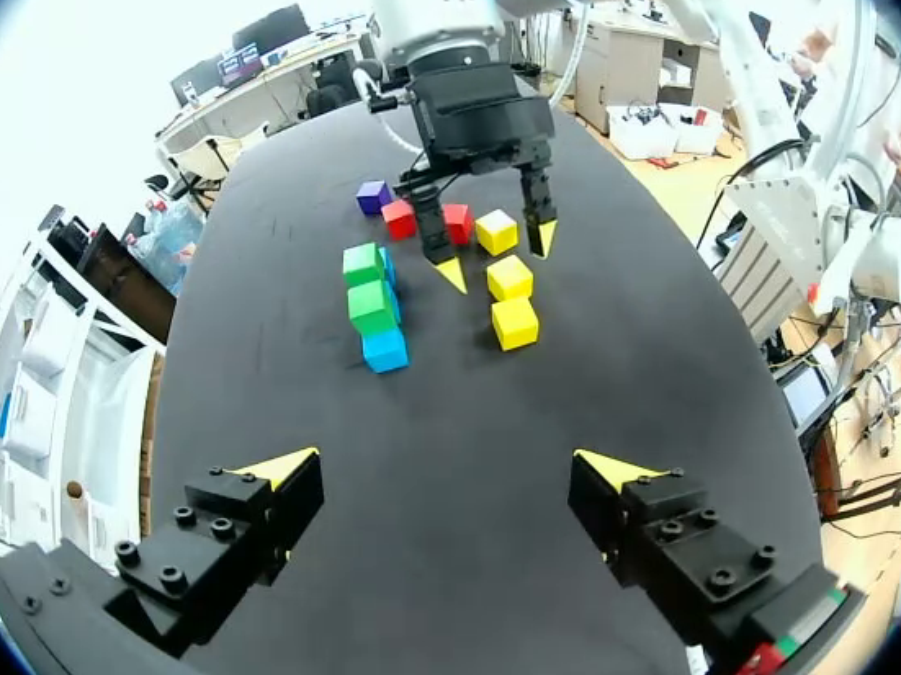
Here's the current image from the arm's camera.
1. Picture this frame reflected across its horizontal center line. On which side of the green cube at (x=372, y=314), left or right, does the yellow cube at (x=514, y=317) land?
right
2. Which way, right or left, would the green cube at (x=372, y=314) travel in the picture if someone kicked it straight away from the yellow cube at (x=514, y=317)?
left
